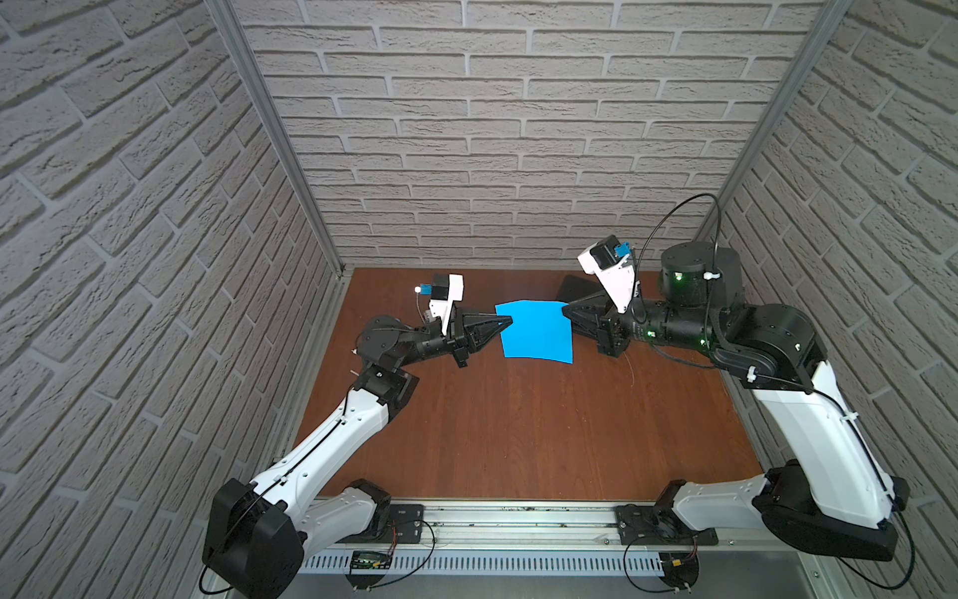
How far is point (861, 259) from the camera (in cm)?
65.3
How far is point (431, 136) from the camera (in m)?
0.918
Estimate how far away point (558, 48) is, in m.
0.769
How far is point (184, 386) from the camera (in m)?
0.645
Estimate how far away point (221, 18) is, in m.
0.710
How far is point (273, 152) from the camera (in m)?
0.910
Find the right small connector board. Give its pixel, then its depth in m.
(680, 568), 0.720 m
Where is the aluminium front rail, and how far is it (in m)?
(450, 525), 0.771 m
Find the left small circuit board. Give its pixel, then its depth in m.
(371, 560), 0.738 m
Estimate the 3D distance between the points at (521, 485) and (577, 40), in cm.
96.7
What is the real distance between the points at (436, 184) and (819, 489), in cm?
97.8
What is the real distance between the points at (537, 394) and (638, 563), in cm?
40.0
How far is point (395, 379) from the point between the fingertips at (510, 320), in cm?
20.6
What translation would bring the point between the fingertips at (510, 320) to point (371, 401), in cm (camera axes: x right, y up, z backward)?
-20.7, -11.7, 5.4
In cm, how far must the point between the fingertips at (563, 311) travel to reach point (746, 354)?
24.5
